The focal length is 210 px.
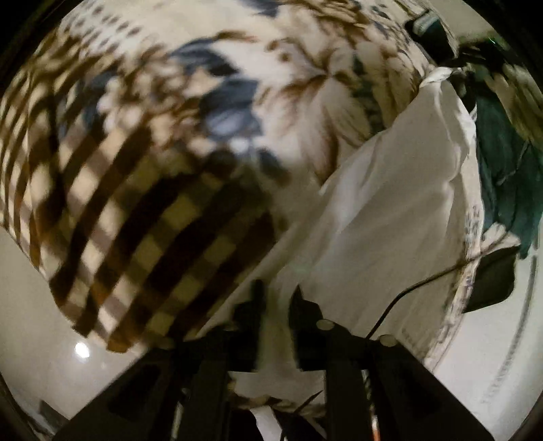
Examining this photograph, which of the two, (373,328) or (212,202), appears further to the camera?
(373,328)

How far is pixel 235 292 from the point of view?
125 millimetres

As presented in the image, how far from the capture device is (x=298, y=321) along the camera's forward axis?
7.7 centimetres

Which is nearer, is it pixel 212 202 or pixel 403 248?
pixel 212 202

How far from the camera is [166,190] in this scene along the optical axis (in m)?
0.103

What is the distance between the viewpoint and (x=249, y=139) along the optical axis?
0.390 feet

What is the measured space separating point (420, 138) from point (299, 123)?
0.146 meters

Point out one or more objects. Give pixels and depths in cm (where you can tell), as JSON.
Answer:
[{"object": "white garment", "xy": [390, 210], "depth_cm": 14.5}, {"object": "thin black cable", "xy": [407, 291]}, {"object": "pale floor", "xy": [34, 305]}, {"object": "dark green blanket", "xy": [509, 170]}, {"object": "floral bedspread", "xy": [238, 68], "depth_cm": 11.0}]

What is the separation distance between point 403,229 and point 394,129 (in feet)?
0.312

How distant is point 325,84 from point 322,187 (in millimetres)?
100

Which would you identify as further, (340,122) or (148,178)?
(340,122)

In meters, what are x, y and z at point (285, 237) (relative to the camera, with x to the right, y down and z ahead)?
(0.010, 0.001, 0.120)

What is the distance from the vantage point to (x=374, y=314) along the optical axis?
162 mm

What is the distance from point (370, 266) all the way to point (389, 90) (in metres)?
0.207

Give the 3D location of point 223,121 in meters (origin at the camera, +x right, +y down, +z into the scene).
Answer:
(-0.027, -0.070, 0.111)

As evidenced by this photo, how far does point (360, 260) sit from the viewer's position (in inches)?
5.63

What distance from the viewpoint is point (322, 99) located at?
0.137 meters

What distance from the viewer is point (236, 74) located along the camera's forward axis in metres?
0.111
